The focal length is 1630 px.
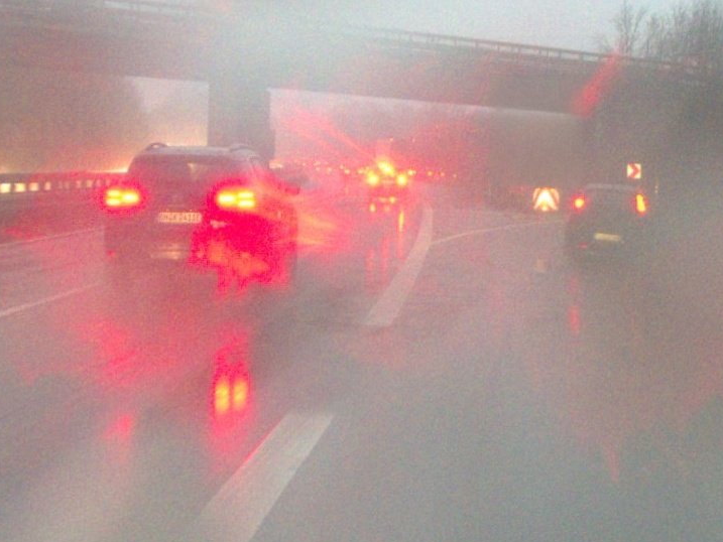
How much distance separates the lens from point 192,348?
17.5 meters

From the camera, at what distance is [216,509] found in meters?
7.34

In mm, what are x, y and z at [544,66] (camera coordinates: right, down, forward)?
(8379, -8953, 74349)

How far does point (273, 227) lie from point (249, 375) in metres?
1.51

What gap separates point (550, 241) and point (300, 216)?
1356 inches

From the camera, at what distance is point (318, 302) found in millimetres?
17620

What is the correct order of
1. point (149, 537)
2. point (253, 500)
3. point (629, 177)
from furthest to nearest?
point (629, 177) → point (253, 500) → point (149, 537)

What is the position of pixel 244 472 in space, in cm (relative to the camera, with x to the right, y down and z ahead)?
(-58, 96, 838)

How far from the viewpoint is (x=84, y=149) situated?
17.3 metres

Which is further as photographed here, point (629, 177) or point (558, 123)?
point (558, 123)

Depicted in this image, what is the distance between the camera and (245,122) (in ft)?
58.0

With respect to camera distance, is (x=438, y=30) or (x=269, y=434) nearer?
(x=269, y=434)

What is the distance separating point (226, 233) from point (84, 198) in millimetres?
1492

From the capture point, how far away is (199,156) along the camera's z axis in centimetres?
1750

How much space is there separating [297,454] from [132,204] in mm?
8870

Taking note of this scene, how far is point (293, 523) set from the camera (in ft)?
23.0

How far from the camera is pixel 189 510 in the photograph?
24.1 ft

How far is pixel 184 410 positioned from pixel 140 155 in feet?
8.52

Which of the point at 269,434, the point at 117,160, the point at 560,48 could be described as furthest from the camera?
the point at 560,48

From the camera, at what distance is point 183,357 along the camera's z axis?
1744 cm

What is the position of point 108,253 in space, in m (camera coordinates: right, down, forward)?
(-2.62, -0.19, 17.44)

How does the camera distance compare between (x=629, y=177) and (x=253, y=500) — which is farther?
(x=629, y=177)

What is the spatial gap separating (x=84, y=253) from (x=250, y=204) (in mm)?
1786
